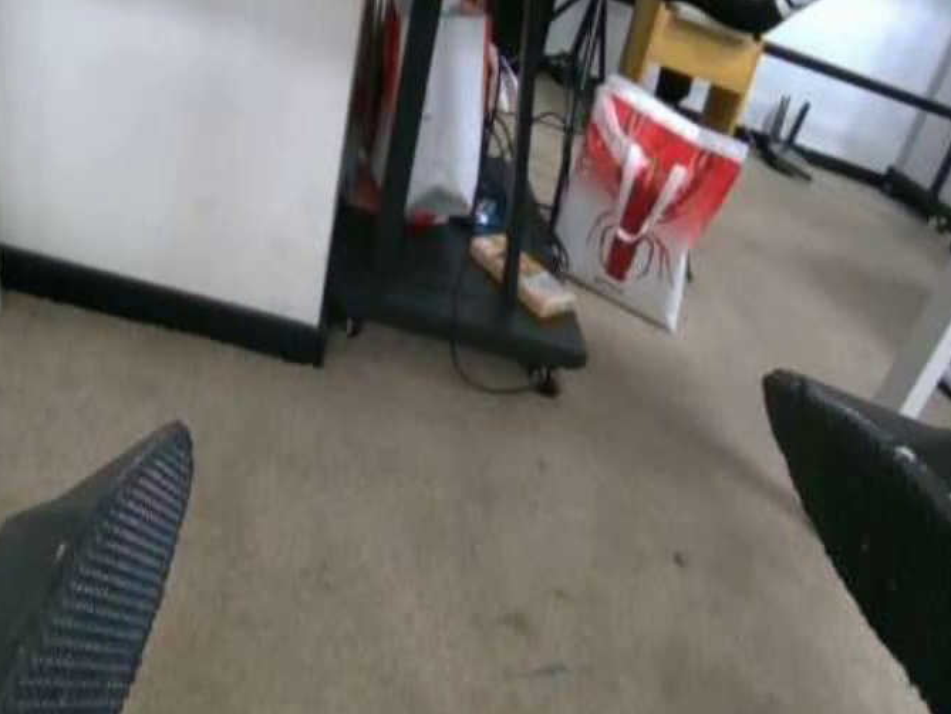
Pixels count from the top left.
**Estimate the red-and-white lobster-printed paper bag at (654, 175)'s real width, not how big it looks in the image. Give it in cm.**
roughly 26.7 cm

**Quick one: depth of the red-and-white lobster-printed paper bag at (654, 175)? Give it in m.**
roughly 1.330 m

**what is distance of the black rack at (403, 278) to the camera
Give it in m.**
roughly 1.099 m

